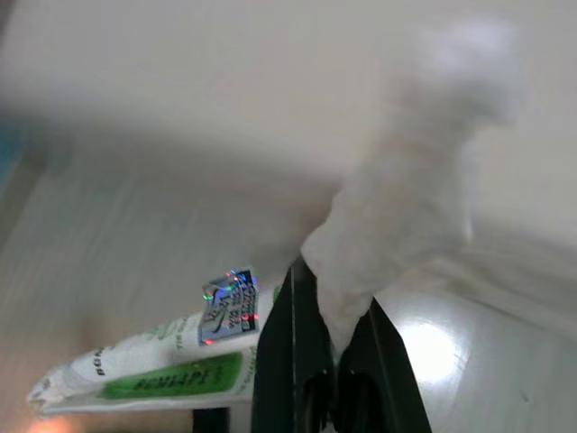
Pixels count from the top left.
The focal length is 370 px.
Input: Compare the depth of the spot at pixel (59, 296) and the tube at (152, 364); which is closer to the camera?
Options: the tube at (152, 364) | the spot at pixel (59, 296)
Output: the tube at (152, 364)
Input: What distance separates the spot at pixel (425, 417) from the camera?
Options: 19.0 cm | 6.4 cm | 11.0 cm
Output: 6.4 cm
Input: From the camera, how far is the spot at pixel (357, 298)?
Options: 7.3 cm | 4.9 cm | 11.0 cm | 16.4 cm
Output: 7.3 cm
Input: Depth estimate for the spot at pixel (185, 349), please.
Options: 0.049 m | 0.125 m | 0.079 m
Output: 0.125 m
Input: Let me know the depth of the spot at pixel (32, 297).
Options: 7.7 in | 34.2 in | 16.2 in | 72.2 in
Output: 34.2 in
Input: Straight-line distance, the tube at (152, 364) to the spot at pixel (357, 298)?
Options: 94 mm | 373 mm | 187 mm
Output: 94 mm
